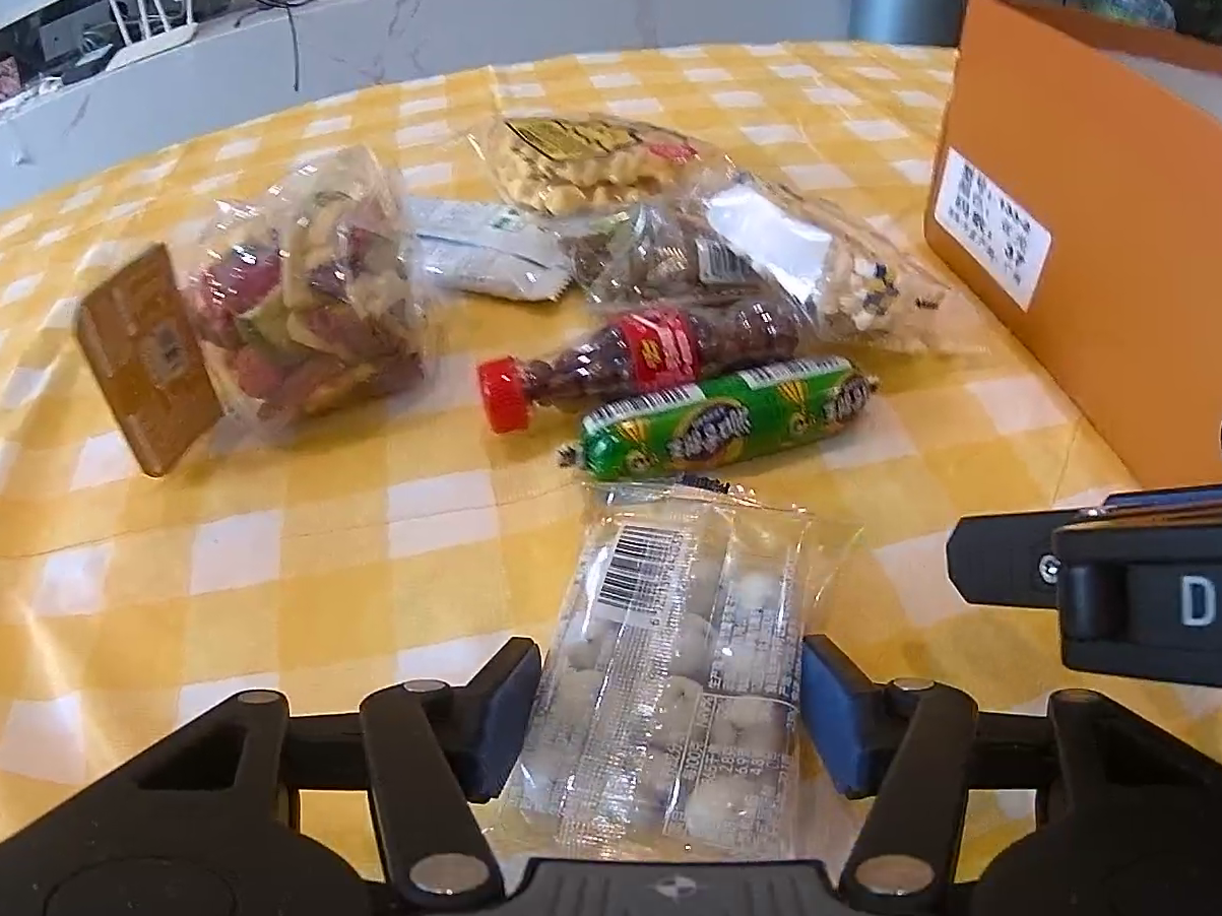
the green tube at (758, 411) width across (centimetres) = 2.3
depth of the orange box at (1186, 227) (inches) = 6.7
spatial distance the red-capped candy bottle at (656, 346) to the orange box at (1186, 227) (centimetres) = 15.8
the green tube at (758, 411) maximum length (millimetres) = 93
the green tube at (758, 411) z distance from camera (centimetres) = 20.1
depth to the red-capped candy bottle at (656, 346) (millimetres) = 206
